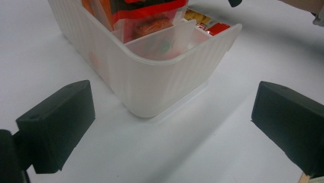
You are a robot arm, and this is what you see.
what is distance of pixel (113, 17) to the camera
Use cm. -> Approximately 14.9 cm
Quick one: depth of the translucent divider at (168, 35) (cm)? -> Approximately 20.1 cm
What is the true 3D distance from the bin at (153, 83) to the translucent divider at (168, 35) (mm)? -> Approximately 98 mm
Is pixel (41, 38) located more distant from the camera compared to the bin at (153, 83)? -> Yes
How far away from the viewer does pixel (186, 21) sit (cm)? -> Approximately 23.8 cm
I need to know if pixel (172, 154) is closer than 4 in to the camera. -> No
